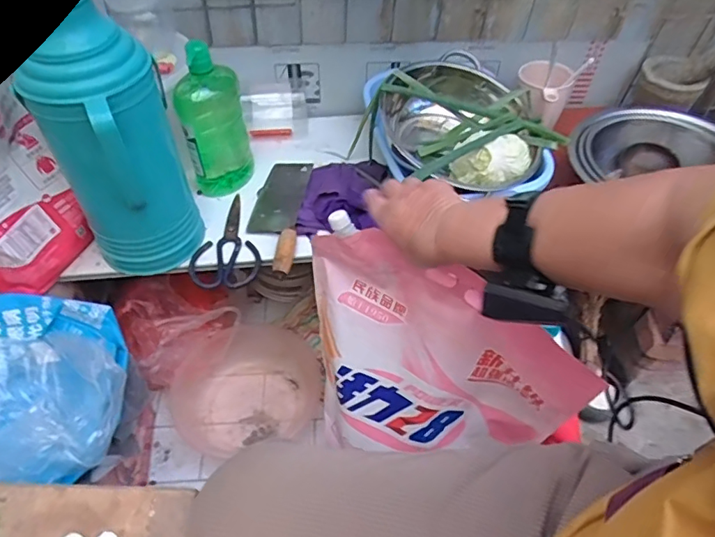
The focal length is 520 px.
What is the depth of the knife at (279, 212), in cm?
83.0
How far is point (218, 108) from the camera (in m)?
0.78
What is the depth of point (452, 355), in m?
0.60
